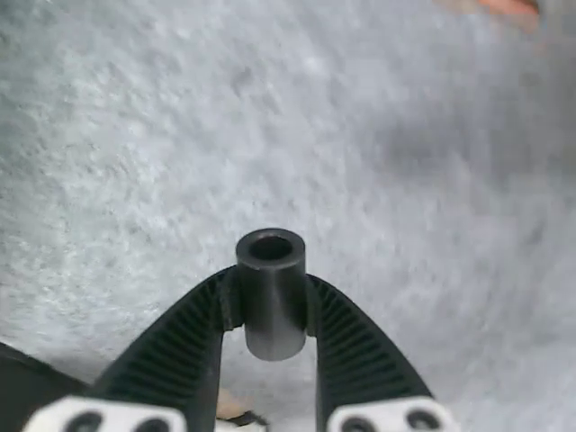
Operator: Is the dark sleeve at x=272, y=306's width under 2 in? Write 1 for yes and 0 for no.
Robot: 1
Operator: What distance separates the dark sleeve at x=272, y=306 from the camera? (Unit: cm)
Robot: 11.8
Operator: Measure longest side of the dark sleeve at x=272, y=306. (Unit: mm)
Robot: 42
